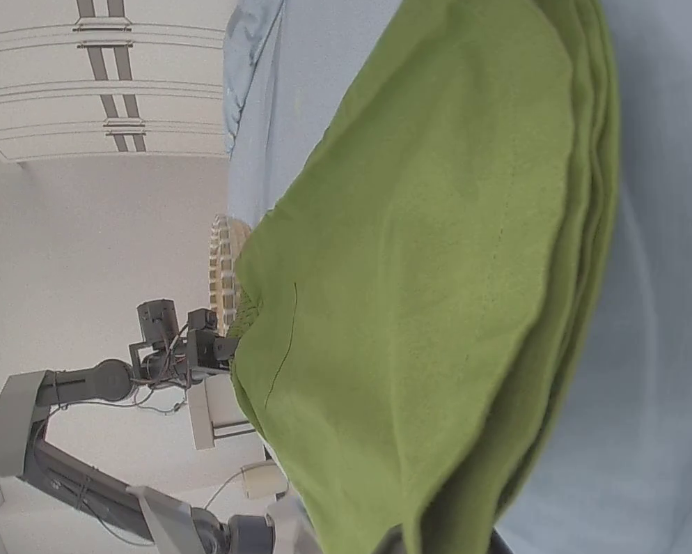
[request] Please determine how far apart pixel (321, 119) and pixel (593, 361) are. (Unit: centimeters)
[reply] 34.1 cm
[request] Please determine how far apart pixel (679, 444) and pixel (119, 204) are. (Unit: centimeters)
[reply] 303.4 cm
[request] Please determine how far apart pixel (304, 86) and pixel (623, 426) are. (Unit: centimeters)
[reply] 46.5 cm
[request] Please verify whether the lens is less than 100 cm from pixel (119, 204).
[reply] No
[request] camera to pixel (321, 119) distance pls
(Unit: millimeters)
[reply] 363 mm
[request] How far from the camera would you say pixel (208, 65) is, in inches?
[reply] 63.0 in
